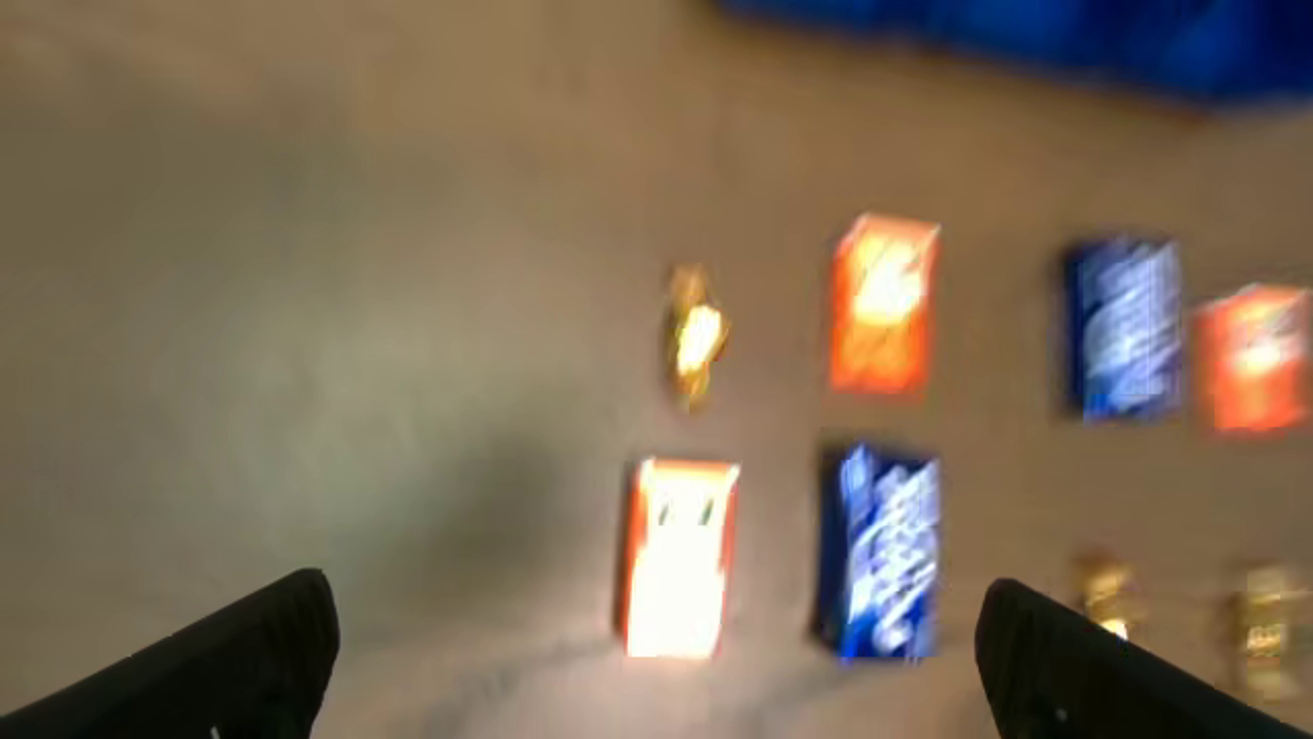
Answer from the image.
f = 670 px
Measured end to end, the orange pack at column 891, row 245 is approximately 7.9 cm.
